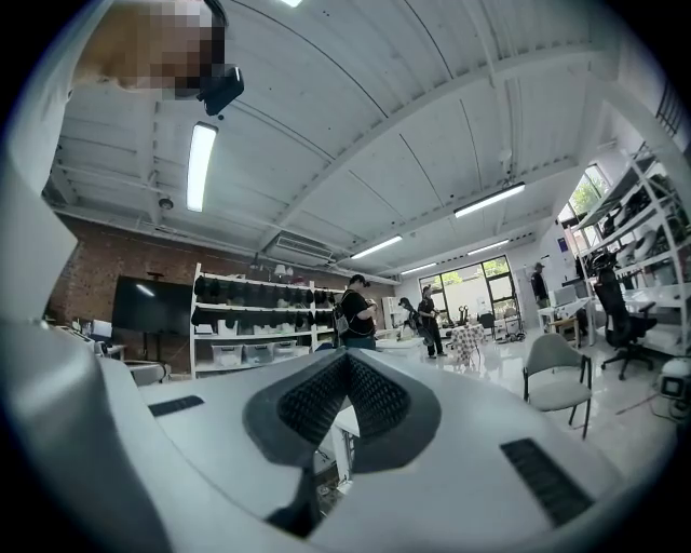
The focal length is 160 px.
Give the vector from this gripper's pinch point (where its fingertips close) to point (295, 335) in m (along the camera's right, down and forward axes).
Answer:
(-0.961, 1.140, 2.693)

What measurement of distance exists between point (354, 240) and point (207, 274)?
303.6 cm

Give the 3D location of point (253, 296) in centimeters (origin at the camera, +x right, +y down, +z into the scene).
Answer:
(-160.1, 44.2, 251.4)

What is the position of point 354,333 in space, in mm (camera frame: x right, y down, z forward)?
(84, 805, 2010)

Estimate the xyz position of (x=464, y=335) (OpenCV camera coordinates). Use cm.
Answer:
(231.8, 129.5, 272.2)

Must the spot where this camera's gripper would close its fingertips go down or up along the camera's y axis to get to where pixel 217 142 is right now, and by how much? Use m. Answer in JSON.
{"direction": "up", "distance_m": 1.444}

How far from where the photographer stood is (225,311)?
2.284 m

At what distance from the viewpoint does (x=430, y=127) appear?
4.395ft

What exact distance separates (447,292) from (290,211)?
5.394 metres

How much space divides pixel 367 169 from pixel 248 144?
1.454 metres

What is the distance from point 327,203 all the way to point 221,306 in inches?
89.85

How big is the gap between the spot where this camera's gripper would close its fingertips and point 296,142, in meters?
2.056

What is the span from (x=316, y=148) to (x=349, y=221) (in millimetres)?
1625

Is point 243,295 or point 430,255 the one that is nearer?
point 243,295

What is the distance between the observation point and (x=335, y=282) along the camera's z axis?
15.750 feet

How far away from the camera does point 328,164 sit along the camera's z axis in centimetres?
181.7

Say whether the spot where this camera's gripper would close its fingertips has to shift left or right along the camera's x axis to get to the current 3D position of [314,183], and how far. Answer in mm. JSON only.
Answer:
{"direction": "left", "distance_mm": 435}

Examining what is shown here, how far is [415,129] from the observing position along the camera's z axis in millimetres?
1373

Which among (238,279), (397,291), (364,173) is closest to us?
(364,173)

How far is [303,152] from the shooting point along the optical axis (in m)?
1.608

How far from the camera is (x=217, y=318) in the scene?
2185 mm

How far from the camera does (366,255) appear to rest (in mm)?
4736

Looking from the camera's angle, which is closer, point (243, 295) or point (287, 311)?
point (243, 295)

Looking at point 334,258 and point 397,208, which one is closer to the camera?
point 397,208

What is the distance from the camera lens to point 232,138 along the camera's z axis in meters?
1.234

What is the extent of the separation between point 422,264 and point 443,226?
6.276 ft

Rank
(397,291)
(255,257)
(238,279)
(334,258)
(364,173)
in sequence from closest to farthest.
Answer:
(364,173)
(238,279)
(255,257)
(334,258)
(397,291)
